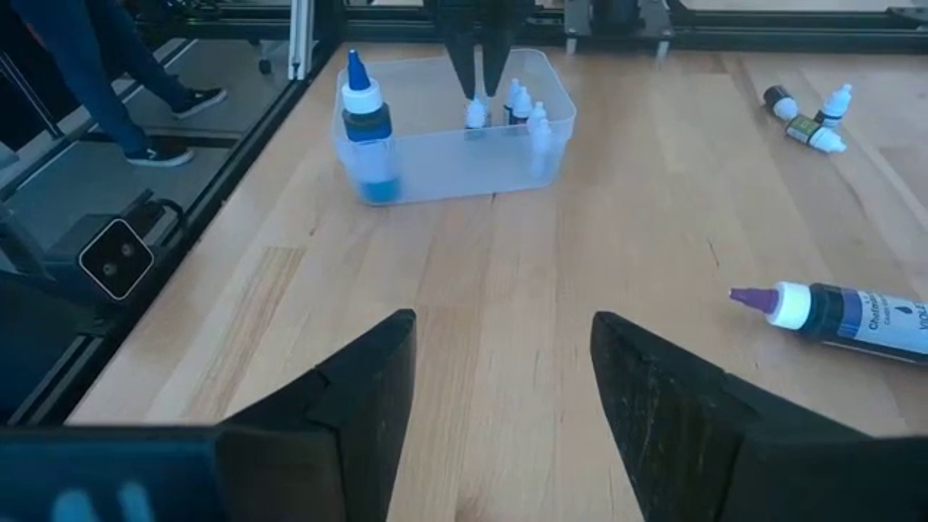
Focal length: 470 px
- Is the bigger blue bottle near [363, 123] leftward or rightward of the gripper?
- The answer is left.
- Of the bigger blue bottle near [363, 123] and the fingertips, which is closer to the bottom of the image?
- The fingertips are nearer the bottom of the image than the bigger blue bottle near [363, 123].
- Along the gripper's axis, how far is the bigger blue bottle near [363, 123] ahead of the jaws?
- Roughly 253 mm.
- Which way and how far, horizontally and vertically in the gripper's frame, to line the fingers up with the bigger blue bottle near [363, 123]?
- Move 82 mm to the left and 28 mm up.
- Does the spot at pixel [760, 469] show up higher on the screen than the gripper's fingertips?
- No.
